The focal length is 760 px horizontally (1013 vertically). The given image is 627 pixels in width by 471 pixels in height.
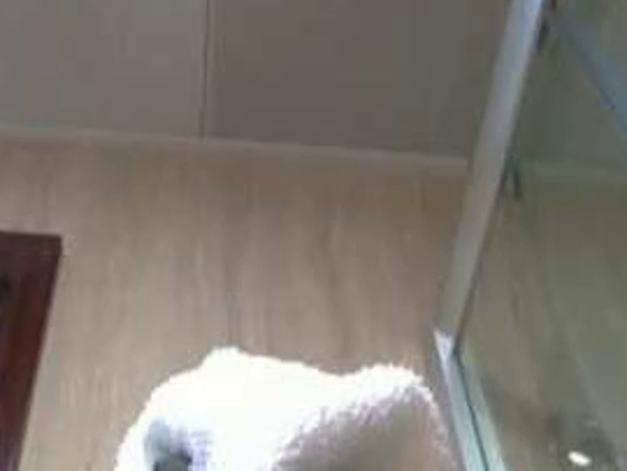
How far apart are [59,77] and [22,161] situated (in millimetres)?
131

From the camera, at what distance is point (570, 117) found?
2.790ft

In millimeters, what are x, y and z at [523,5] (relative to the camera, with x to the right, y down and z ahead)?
(223, -189, 880)

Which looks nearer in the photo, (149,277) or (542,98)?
(542,98)

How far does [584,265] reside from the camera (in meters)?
0.837

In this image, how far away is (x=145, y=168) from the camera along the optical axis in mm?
1313

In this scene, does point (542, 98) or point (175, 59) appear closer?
point (542, 98)

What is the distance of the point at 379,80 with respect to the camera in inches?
52.75

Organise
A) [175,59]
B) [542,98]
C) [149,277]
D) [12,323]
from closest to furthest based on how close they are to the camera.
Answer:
[542,98], [12,323], [149,277], [175,59]

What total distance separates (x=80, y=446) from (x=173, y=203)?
1.381ft

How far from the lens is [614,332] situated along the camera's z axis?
2.569 ft

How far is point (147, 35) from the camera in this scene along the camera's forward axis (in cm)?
125.6

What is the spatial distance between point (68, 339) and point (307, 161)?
53.0 cm

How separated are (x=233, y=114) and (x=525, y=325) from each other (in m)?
0.604

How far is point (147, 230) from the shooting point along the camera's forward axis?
3.958 ft

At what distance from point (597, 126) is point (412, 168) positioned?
638mm

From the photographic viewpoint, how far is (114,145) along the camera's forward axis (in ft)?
4.398

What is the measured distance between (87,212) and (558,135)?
0.725 meters

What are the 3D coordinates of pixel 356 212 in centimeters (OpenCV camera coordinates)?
(6.6, -3.0, 132.1)

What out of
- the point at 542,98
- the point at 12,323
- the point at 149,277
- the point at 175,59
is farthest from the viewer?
the point at 175,59

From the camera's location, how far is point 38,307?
1.042m

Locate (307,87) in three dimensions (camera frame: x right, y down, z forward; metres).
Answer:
(-0.016, -0.194, 1.329)
